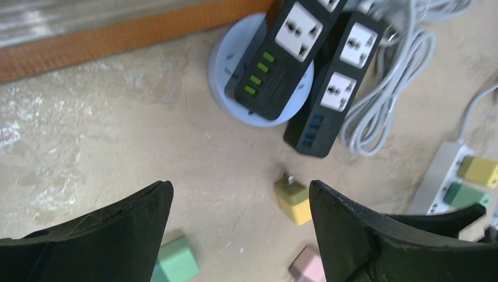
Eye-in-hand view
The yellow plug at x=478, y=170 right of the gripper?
yes
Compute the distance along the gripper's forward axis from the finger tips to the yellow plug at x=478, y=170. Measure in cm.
15.5
